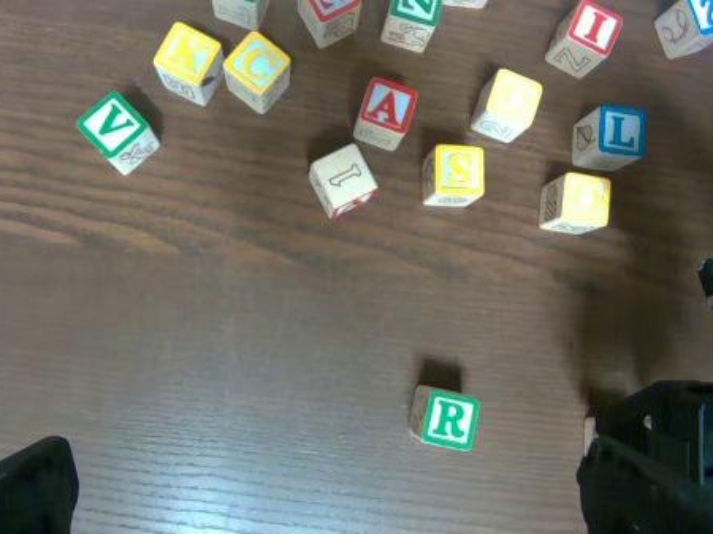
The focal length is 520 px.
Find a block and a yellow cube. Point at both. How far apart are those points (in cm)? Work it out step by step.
Block: at (187, 57), depth ≈ 29.8 cm
Yellow cube: at (455, 164), depth ≈ 30.7 cm
Gap in the image plane ≈ 16.9 cm
Depth gap = 30.7 - 29.8 = 0.9 cm
Straight-line distance = √(gap in the image plane² + depth gap²) = √(16.9² + 0.9²) = 16.9 cm
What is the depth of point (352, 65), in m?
0.339
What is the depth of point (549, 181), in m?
0.343
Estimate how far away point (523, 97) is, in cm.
31.3
